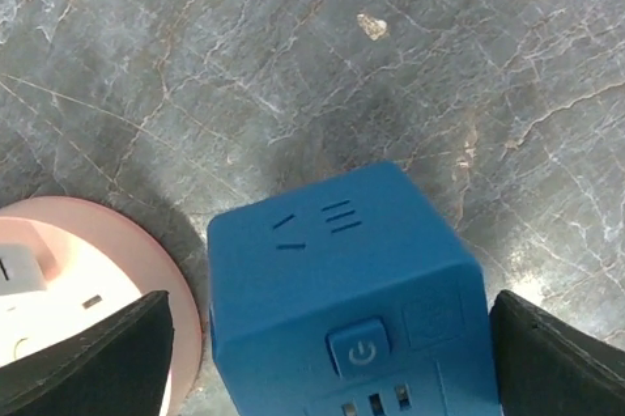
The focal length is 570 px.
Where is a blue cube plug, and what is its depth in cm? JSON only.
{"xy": [352, 342], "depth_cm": 11.8}
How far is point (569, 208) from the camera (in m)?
0.184
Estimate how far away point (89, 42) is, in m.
0.188
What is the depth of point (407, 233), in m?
0.131
